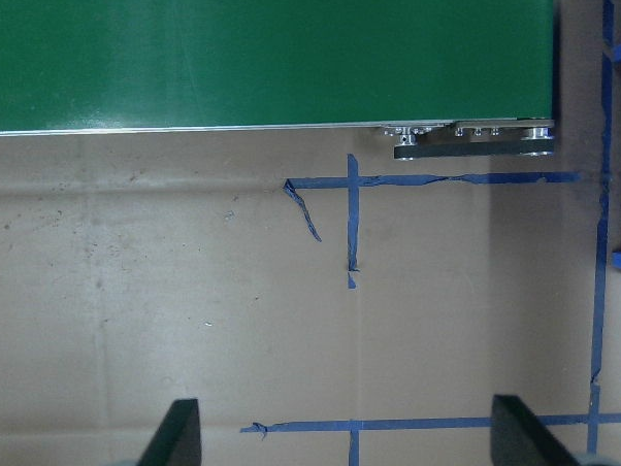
i need the depth for the spot at (308, 14)
Tell me briefly.
Answer:
Around 0.371 meters.
i need the depth for the spot at (254, 369)
Tell me briefly.
Answer:
Around 0.469 meters.
i need the depth for the spot at (85, 74)
Tell me briefly.
Answer:
Around 0.375 meters.
i need the depth for the spot at (620, 72)
Tell me briefly.
Answer:
Around 0.445 meters.
i need the depth for the spot at (321, 208)
Tell me briefly.
Answer:
Around 0.455 meters.
